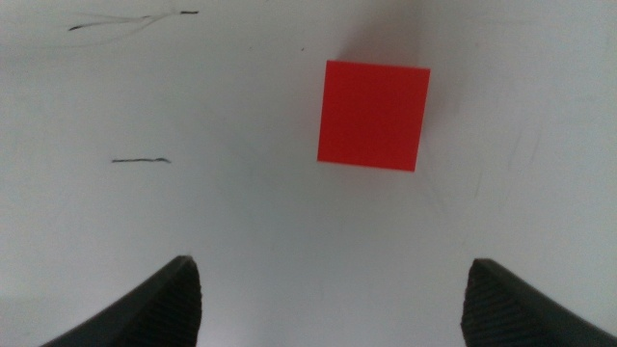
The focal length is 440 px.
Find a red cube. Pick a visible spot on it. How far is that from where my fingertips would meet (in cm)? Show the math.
Where the fingertips would meet: pixel (332, 288), depth ~ 11.9 cm
Red cube: pixel (372, 115), depth ~ 20.4 cm
Forward = object depth - fingertip depth = 20.4 - 11.9 = 8.5 cm
Right of the fingertips ~ 2.3 cm
Down from the fingertips ~ -5.8 cm
Total distance = sqrt(forward**2 + right**2 + down**2) = sqrt(8.5**2 + 2.3**2 + (-5.8)**2) = 10.5 cm
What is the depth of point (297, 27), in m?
0.252
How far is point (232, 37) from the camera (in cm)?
25.6
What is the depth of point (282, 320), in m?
0.294
